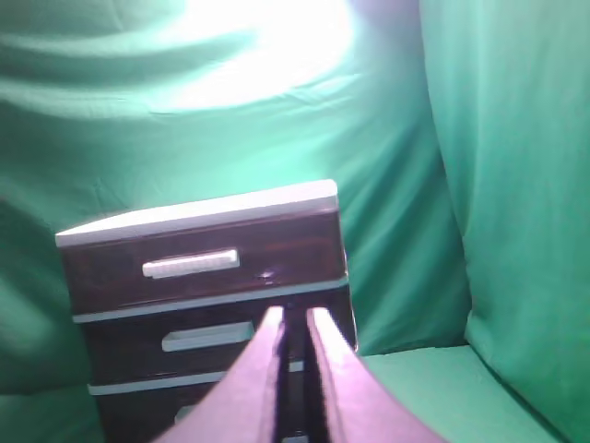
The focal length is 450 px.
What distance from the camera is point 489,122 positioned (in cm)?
52.4

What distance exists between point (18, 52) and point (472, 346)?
0.798 m

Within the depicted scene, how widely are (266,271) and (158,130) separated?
0.329 metres

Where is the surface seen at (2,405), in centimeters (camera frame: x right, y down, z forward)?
(-46.5, 31.6, 71.6)

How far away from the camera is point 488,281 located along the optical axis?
608 millimetres

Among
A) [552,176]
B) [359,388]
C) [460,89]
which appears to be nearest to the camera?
[359,388]

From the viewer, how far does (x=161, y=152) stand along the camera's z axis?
2.307ft

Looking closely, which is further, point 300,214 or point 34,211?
point 34,211

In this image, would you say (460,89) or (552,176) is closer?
(552,176)

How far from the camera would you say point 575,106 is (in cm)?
38.1

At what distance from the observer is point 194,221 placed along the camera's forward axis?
496mm

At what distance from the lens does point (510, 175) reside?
50.0 centimetres

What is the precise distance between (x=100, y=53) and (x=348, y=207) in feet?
1.438

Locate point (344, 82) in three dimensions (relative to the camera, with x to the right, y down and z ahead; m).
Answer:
(0.072, -0.187, 0.694)

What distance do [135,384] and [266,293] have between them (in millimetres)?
187

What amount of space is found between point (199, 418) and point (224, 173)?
2.141 ft

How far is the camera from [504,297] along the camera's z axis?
0.561 metres

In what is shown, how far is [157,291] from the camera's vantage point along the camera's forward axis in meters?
0.504

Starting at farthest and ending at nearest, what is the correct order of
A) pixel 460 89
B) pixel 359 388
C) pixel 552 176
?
1. pixel 460 89
2. pixel 552 176
3. pixel 359 388

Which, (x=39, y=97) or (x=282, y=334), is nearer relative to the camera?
(x=282, y=334)

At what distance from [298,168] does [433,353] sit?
34.2 cm

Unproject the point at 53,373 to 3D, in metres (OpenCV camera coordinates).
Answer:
(-0.403, 0.278, 0.753)

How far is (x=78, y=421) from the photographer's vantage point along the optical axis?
641mm
